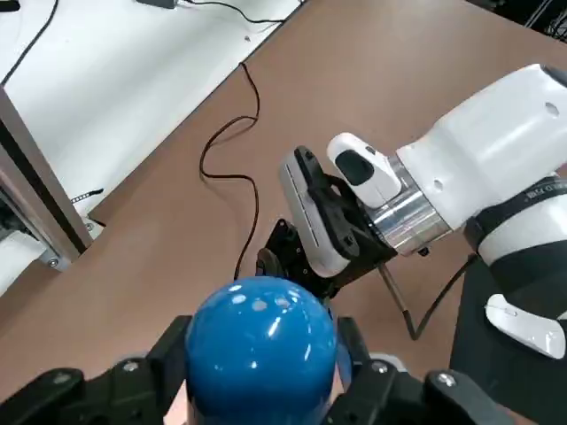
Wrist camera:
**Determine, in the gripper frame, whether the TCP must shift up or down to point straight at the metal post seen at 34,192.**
up

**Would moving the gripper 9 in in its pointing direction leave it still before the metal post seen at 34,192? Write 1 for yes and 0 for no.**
0

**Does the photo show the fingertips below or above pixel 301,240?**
below

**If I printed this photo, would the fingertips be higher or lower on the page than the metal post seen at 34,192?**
lower

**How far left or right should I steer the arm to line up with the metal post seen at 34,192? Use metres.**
0.23 to the left

